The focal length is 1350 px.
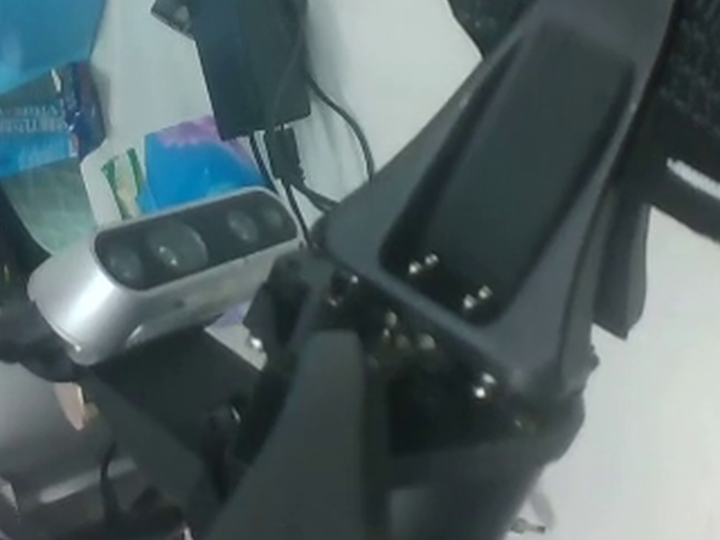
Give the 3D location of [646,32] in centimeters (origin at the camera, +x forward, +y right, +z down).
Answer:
(24.4, 5.1, -4.2)

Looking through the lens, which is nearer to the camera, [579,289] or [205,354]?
[579,289]

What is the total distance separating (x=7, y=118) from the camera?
141.0 centimetres

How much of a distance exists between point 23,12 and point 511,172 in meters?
1.002

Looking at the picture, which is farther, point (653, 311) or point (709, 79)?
point (653, 311)

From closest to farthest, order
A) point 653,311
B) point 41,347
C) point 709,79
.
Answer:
1. point 709,79
2. point 41,347
3. point 653,311

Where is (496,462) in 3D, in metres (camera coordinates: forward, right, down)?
(0.262, 0.025, 0.036)

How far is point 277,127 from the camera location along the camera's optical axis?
0.837m

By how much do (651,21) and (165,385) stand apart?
131 millimetres

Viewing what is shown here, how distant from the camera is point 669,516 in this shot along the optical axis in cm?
66.0

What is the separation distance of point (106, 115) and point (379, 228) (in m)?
1.142

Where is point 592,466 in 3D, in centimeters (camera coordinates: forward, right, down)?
(70.7, 11.7, 9.9)

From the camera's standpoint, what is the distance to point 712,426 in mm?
611

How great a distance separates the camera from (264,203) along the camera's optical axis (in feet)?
1.133

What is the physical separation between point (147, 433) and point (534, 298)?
9.2cm

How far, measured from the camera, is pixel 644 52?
24.4cm

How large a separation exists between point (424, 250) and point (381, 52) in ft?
1.716

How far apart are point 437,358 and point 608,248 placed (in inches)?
1.56

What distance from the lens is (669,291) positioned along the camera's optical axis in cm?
60.5

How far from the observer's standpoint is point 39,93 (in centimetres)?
139.7

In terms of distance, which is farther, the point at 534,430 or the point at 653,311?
the point at 653,311

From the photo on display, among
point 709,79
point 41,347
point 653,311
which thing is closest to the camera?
point 709,79

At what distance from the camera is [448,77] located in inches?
28.12
